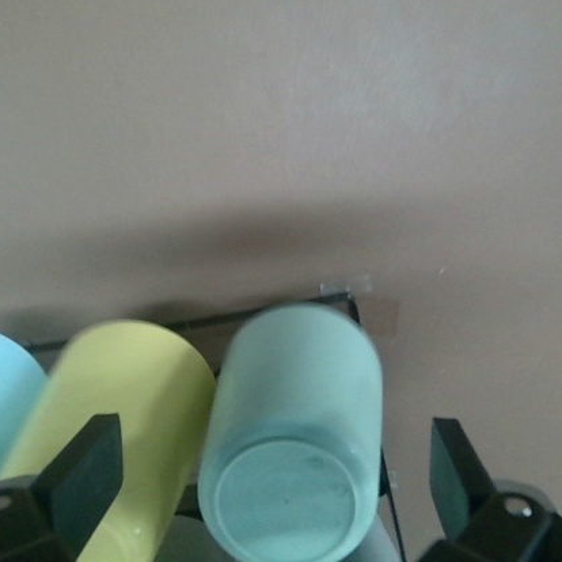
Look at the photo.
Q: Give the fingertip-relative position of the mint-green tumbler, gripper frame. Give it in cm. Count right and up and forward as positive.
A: 0.2, -1.7, 0.7
